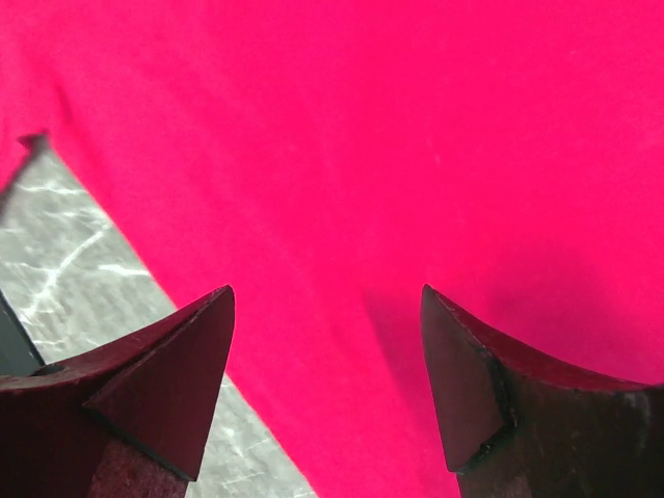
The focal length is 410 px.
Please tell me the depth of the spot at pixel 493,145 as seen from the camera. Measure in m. 0.164 metres
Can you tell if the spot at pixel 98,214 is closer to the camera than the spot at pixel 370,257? no
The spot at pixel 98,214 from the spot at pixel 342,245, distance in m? 0.157 metres
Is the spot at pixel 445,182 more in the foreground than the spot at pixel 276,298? yes
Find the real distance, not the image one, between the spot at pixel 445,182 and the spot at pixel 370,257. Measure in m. 0.049 metres
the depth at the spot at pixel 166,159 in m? 0.219 metres
